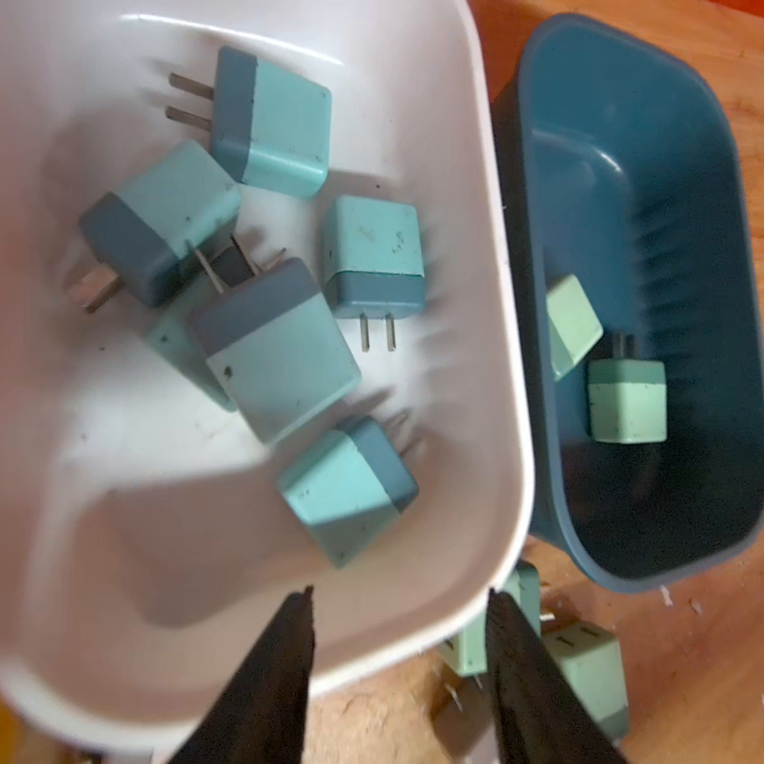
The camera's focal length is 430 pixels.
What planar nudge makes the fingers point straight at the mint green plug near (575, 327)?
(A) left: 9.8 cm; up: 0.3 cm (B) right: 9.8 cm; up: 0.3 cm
(B)
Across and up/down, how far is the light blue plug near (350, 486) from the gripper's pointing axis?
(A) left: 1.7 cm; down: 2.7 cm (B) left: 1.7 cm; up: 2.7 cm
(A)
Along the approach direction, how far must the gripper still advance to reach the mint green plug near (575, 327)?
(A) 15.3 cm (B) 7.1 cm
(A)
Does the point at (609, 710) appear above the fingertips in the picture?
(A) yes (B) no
(B)
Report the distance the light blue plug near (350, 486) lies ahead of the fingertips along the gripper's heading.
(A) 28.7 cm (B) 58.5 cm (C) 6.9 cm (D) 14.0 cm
(C)
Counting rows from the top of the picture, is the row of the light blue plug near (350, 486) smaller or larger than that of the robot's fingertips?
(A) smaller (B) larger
(A)
